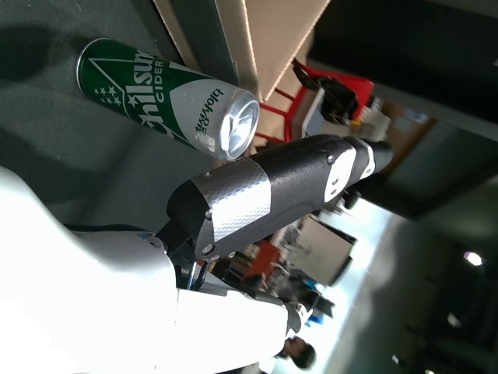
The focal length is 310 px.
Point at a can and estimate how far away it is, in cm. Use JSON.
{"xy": [171, 105], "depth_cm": 20.2}
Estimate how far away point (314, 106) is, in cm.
223.1
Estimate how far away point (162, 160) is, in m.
0.388
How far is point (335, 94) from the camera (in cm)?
231.3
